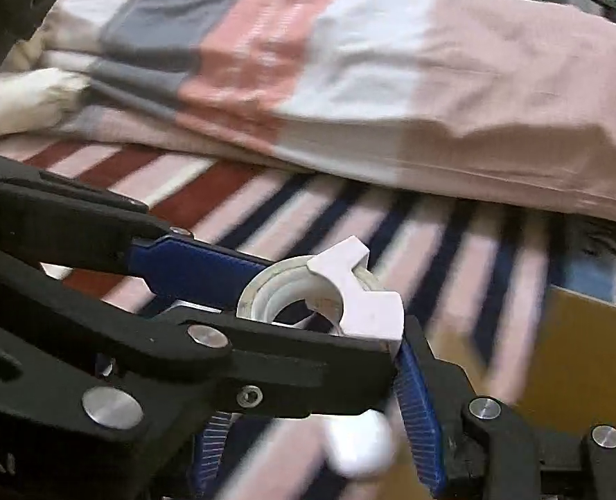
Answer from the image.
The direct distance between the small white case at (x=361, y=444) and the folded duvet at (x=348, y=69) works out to 42 cm.
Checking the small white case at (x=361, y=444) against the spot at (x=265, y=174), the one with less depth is the small white case at (x=361, y=444).
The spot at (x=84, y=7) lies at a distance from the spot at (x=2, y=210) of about 73 cm.
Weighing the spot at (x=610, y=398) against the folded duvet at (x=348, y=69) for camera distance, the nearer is the spot at (x=610, y=398).
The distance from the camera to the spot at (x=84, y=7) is 59 cm.
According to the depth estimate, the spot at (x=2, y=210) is 9 cm from the camera.
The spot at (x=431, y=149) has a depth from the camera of 46 cm.
